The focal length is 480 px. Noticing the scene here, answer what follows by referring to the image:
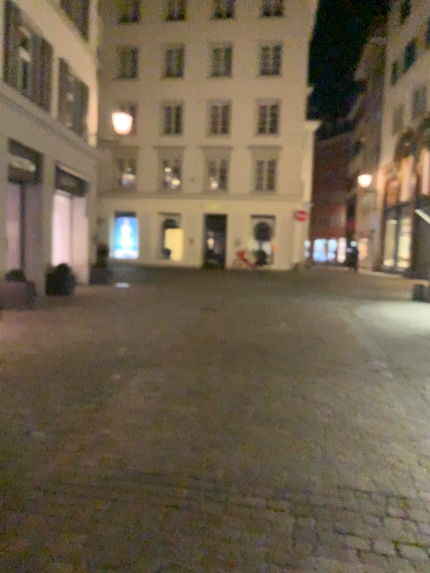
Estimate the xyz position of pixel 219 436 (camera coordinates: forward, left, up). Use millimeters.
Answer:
(3453, -38, -1114)

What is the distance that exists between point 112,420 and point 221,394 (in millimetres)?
1087

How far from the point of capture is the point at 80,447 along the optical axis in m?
3.22

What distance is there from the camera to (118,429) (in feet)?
11.6

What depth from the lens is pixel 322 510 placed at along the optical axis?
2568 mm

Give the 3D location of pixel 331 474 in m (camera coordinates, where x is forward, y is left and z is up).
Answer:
(2.96, -0.72, -1.19)

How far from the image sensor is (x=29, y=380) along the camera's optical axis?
4570 mm

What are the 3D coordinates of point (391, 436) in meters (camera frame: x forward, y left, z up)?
(3.63, -1.33, -1.17)

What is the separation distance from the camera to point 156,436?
3.43 m

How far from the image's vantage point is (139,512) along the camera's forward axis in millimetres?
2467

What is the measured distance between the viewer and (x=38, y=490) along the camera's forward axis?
2.68 m

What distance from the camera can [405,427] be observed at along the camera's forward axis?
3.82m

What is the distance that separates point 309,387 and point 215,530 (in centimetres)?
249

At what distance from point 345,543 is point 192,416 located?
1723 mm

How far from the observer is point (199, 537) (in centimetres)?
229
